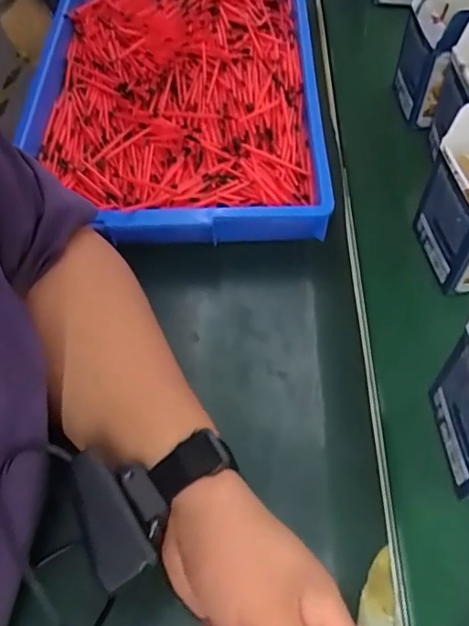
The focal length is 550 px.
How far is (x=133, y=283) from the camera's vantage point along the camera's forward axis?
0.39 meters

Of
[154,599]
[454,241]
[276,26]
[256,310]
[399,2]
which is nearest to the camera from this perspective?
[154,599]

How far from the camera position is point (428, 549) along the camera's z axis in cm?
46.3

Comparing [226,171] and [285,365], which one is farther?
[226,171]

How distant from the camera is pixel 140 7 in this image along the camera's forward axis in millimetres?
620

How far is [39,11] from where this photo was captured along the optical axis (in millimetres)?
1097

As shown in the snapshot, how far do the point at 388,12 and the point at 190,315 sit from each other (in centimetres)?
51.1

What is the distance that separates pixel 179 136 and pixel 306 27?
189 mm

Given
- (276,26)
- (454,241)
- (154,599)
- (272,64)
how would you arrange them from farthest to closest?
(276,26) > (272,64) > (454,241) > (154,599)

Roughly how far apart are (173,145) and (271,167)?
0.323ft

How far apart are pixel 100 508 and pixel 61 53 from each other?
50.1 cm

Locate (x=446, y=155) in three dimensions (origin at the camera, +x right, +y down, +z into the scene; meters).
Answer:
(0.161, -0.120, 0.415)

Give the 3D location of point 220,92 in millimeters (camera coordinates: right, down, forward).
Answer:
(-14, -218, 536)

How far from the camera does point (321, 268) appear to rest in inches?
20.92

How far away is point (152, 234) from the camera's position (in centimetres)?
45.7

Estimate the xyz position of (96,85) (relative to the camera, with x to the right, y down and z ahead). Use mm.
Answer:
(-144, -237, 563)

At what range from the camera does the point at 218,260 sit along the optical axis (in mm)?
510

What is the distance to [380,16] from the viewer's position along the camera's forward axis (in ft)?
2.33

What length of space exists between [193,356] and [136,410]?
0.12 m

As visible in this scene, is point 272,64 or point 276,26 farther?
point 276,26

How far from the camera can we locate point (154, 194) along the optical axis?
0.48m

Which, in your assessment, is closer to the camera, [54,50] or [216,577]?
[216,577]

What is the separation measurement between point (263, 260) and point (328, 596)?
298 millimetres
